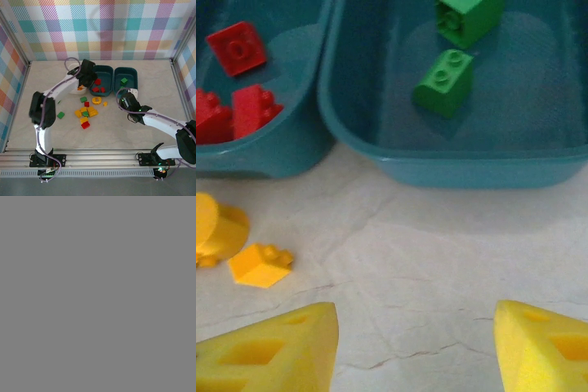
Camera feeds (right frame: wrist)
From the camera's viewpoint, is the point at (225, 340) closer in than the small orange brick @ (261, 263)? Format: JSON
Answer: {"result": true}
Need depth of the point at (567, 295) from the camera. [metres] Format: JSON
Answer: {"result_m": 0.168}
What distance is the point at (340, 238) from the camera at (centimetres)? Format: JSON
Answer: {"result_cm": 21.0}
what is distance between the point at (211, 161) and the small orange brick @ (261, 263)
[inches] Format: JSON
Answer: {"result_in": 2.6}
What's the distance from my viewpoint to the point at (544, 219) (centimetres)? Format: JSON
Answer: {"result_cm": 18.5}
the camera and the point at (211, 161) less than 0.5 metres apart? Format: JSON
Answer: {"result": true}
